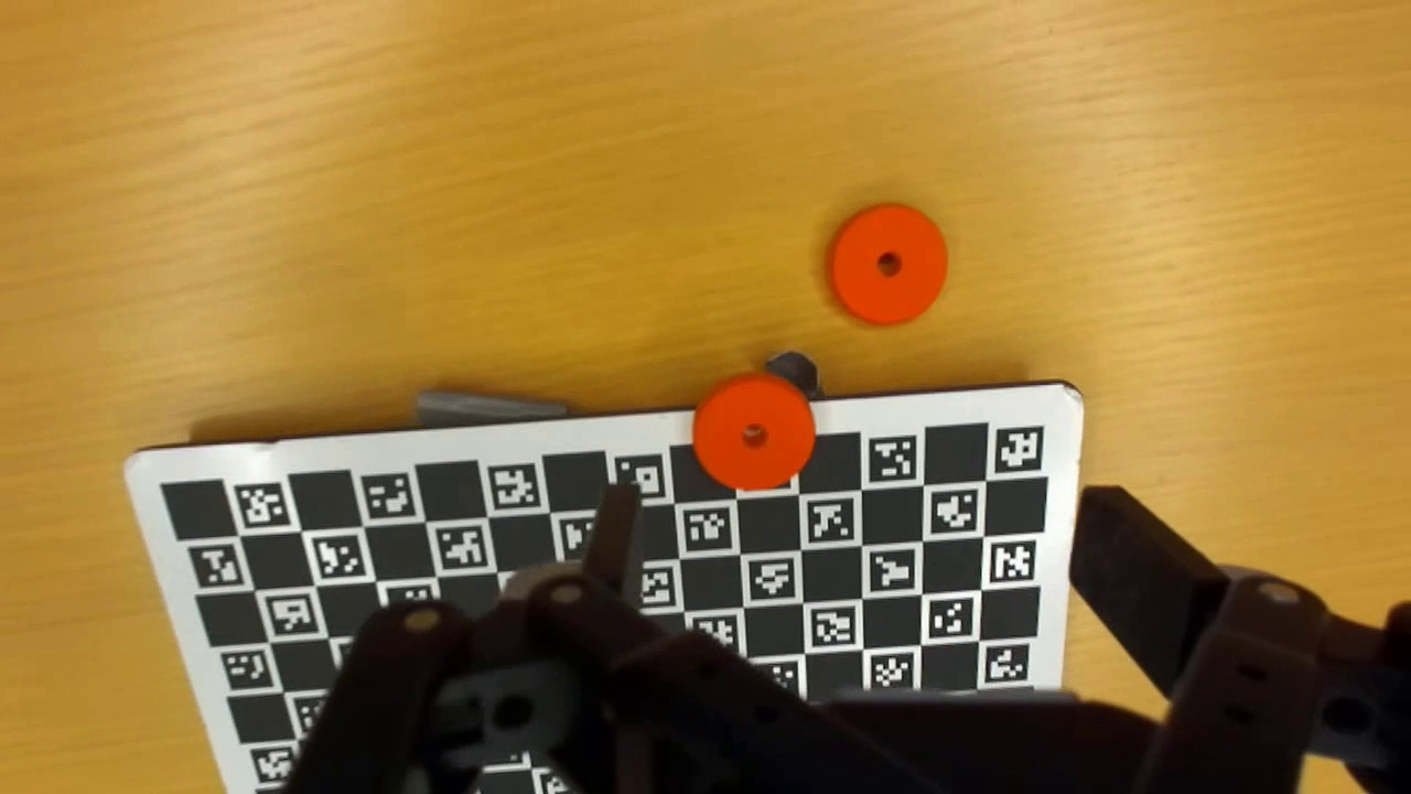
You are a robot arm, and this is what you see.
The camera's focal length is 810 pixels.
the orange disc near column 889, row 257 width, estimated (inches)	1.5
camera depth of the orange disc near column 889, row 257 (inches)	10.0
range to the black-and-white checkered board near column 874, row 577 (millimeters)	270
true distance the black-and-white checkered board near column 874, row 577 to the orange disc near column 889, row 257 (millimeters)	105
